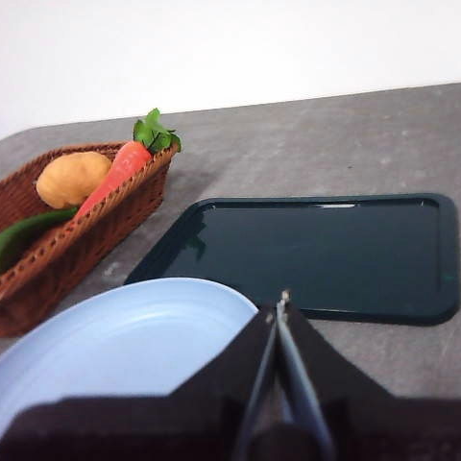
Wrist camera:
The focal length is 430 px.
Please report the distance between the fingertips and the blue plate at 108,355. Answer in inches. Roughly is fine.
about 9 inches
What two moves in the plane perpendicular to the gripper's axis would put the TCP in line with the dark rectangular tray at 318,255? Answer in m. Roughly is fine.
right: 0.03 metres, down: 0.08 metres
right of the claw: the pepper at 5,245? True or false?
false
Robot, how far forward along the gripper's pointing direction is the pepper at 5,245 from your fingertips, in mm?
about 271 millimetres
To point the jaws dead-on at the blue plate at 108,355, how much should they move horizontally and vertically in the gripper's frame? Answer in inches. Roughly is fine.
left: 5 inches, down: 5 inches
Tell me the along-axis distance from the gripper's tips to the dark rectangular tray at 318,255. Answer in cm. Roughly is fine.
about 22 centimetres
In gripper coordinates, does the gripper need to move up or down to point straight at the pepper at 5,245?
down
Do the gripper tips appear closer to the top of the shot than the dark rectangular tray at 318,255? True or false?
false
